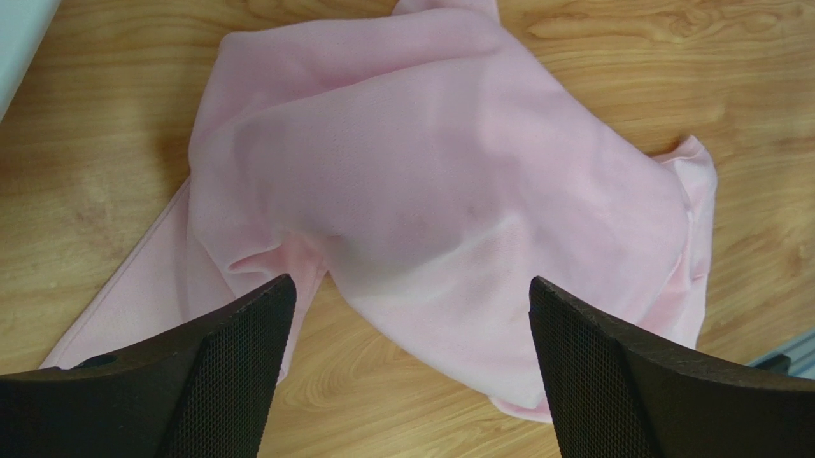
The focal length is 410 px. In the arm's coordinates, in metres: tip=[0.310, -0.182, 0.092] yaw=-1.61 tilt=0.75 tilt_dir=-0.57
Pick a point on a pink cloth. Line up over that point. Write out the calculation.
Pink cloth: at (409, 167)
Where the gripper would land: (390, 268)
Error right in the picture ≈ 0.009 m
Error up in the picture ≈ 0.039 m
Picture right, in the arm's axes = (cos(yaw), sin(yaw)) = (cos(-1.61), sin(-1.61)) = (-0.039, -0.999)
Picture up, in the arm's axes = (-sin(yaw), cos(yaw)) = (0.999, -0.039)
Move = error right × picture right + error up × picture up = 0.009 × (-0.039, -0.999) + 0.039 × (0.999, -0.039) = (0.039, -0.011) m
Goal = tip + move = (0.310, -0.182) + (0.039, -0.011) = (0.349, -0.193) m
Length of the move = √(0.039² + (-0.011)²) = 0.041 m
Lined up to begin with (within 0.02 m)? 0.041 ≥ 0.02, so no
